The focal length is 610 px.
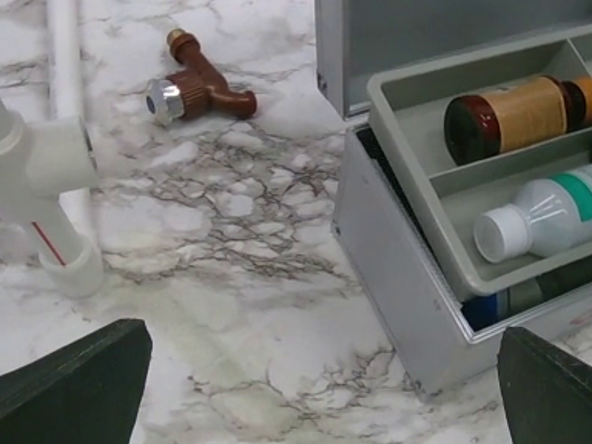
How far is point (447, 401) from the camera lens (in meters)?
0.413

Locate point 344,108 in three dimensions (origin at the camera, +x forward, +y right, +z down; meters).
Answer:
(0.384, 0.031, -0.071)

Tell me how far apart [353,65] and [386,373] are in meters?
0.213

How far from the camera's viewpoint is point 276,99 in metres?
0.557

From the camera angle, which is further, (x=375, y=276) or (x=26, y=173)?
(x=375, y=276)

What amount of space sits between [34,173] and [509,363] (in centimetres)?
26.9

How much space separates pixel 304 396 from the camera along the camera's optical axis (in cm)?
41.3

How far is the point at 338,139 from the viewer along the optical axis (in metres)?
0.535

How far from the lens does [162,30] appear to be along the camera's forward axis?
597 mm

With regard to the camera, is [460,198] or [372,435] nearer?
[460,198]

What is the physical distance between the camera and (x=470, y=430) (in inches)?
15.85

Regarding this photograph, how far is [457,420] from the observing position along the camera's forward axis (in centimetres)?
40.6

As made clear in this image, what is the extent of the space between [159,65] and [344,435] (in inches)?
14.55

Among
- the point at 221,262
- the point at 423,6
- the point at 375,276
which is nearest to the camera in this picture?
the point at 423,6

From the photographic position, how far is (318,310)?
0.448 metres

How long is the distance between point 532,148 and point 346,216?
146mm

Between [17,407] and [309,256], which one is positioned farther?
[309,256]

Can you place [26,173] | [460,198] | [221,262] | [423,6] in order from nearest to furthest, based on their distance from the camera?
[26,173] → [460,198] → [423,6] → [221,262]

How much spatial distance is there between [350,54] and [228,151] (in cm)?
16.5

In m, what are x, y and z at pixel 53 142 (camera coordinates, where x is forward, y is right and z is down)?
(0.321, -0.123, -0.040)

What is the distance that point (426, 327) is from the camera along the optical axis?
1.184 ft

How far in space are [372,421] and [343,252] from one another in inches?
5.30

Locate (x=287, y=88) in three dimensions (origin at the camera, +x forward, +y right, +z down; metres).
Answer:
(0.565, -0.007, -0.121)
